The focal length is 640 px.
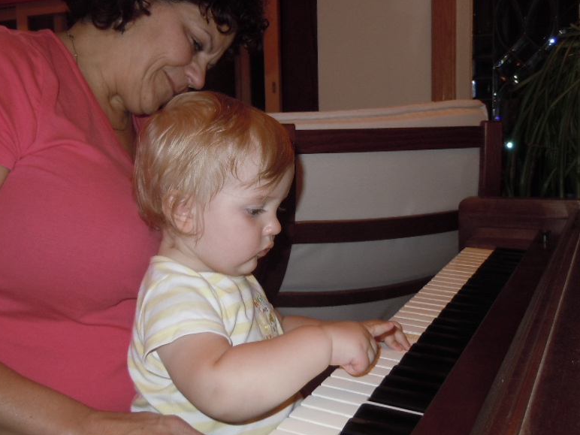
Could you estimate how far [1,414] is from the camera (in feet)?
2.56

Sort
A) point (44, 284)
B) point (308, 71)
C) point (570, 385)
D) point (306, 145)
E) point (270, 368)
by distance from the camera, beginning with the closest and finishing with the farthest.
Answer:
point (570, 385), point (270, 368), point (44, 284), point (306, 145), point (308, 71)

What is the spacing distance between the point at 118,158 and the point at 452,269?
72 centimetres

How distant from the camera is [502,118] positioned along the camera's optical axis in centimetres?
369

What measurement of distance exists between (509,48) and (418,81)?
0.54 metres

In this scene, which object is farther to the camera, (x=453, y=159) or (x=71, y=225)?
(x=453, y=159)

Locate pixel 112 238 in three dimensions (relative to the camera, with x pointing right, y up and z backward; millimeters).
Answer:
(-278, -33, -990)

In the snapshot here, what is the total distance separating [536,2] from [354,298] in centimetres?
251

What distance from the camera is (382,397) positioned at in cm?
75

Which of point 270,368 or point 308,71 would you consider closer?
point 270,368

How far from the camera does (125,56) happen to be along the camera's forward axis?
46.7 inches

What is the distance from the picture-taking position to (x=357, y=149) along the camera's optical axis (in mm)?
1764

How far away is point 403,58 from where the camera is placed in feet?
12.8

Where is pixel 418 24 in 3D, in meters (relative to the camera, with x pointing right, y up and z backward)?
(0.77, 1.16, -3.85)

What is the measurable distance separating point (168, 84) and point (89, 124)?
259 millimetres

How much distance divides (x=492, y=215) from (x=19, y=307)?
3.80ft

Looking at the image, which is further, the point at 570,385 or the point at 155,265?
the point at 155,265

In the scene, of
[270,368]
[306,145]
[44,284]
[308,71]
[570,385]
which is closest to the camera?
[570,385]

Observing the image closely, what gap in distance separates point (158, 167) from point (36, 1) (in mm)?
6447

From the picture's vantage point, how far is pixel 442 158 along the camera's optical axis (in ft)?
6.42

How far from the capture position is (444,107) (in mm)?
2035

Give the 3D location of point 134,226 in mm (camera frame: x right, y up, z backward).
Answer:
(-252, -15, -1029)

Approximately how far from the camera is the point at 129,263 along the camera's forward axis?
1017mm
